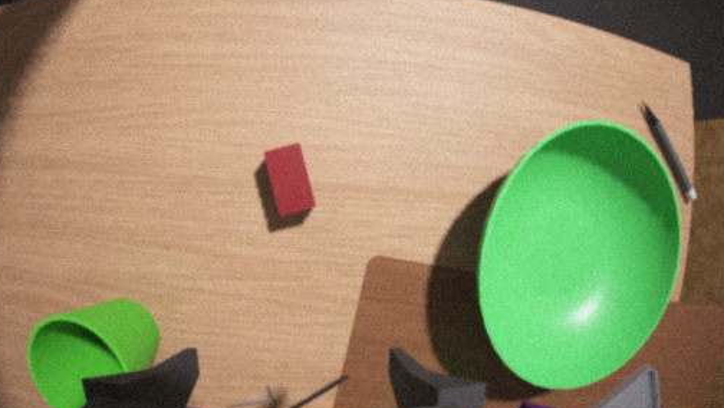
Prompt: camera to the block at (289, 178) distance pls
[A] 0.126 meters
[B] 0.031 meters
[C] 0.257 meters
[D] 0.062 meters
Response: [C]

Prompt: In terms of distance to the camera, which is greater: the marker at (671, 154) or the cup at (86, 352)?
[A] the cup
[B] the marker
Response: [B]

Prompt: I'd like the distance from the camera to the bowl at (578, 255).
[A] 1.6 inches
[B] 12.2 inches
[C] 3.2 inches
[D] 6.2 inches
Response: [B]

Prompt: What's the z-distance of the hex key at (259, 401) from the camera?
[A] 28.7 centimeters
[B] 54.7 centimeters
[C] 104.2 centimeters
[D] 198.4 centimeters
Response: [A]

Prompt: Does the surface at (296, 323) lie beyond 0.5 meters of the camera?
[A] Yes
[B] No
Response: [B]

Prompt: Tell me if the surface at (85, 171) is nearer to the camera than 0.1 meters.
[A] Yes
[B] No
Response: [B]

